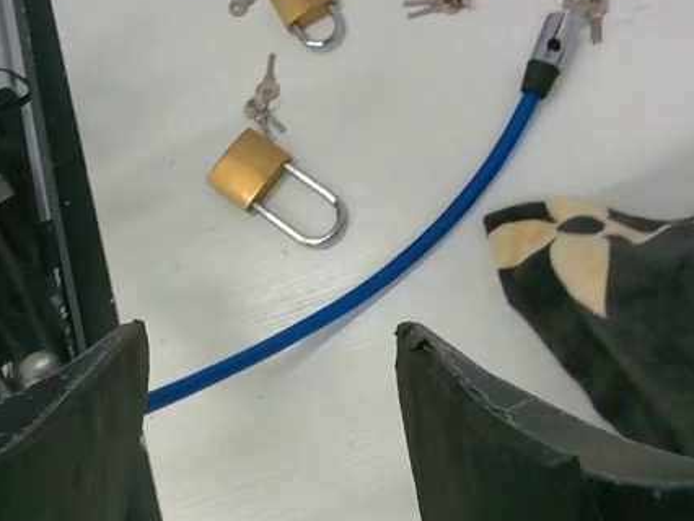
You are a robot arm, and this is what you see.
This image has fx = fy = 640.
(1) How far should the jaws open to grab the brass padlock at <253, 163> (cm)? Roughly is fine.
Solution: 5
(2) I'd like the real length of the brass padlock at <253, 163>, please. I need it in cm. Roughly is fine.
Solution: 11
(3) How far does the key at <238, 7> lie from the point of view of this shot (cm)? Roughly is fine.
Solution: 56
